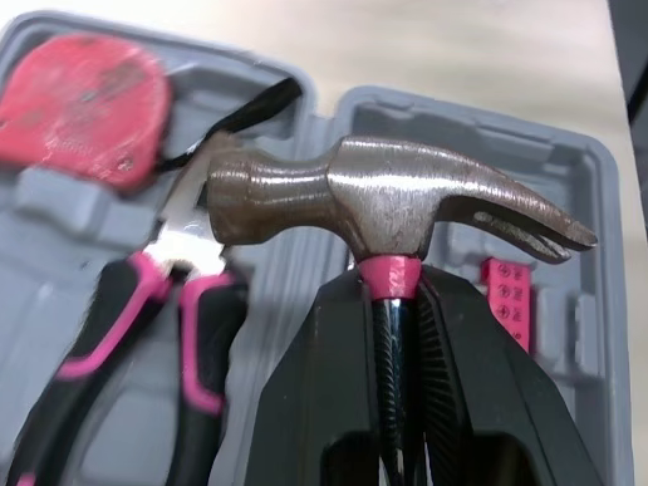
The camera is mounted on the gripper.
Question: Camera-to-point at (x=86, y=114) range in millimetres? Digits only.
Answer: 188

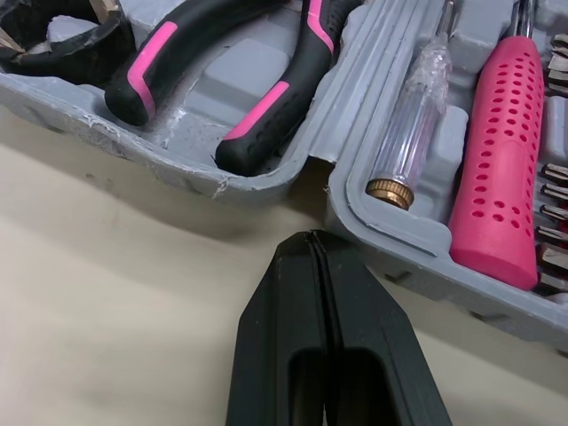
Question: Camera-to-pink screwdriver at (x=501, y=151) range in millimetres? Digits only.
Answer: 100

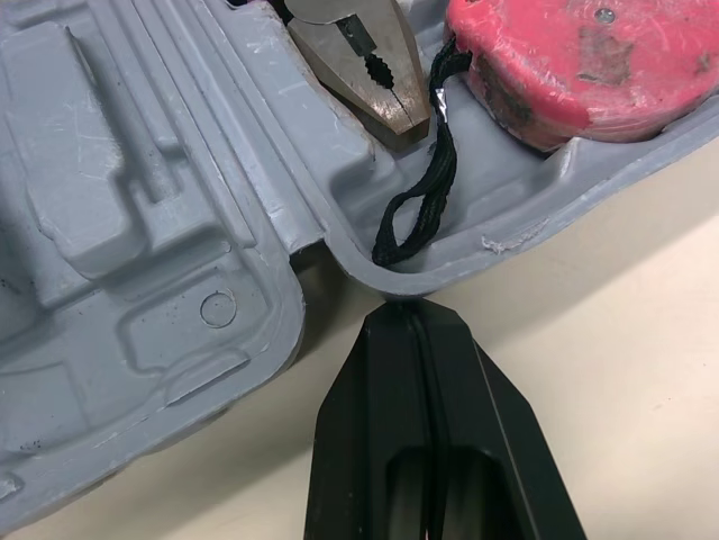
Question: Camera-to-point at (x=609, y=250) range in millimetres? Digits only.
Answer: 105

